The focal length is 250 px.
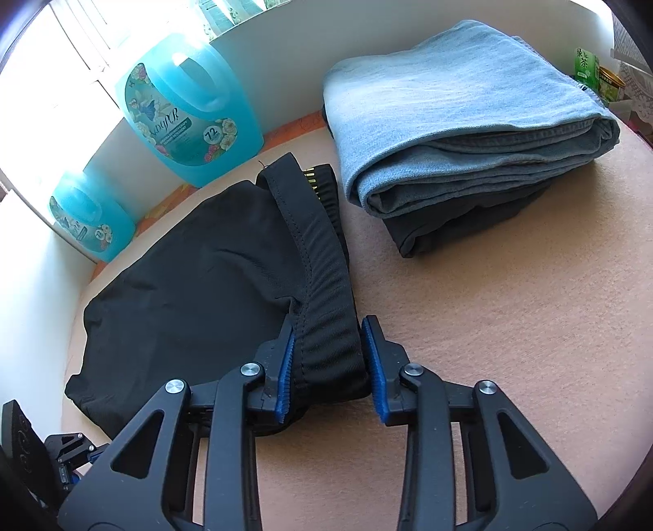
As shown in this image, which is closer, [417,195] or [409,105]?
[417,195]

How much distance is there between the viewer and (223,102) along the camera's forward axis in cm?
25.0

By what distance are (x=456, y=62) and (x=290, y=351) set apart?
0.878 feet

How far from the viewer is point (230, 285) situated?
16.7cm

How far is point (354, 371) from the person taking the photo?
0.295ft

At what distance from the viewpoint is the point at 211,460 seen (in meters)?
0.039

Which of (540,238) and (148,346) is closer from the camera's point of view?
(540,238)

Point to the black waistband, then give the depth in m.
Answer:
(323, 286), 0.122 m

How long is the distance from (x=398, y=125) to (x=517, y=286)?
4.31 inches

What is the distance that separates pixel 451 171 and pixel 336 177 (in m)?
0.122

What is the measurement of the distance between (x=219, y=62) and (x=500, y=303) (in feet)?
1.180

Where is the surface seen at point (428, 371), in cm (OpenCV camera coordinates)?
(3.4, 3.8, 7.3)

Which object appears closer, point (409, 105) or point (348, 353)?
point (348, 353)

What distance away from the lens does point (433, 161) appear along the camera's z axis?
10.5cm

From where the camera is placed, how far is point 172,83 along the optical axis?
20.6 centimetres

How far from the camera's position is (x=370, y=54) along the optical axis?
0.258 metres

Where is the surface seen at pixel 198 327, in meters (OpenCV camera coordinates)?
(-0.094, 0.050, 0.161)

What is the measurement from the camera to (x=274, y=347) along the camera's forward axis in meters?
0.092
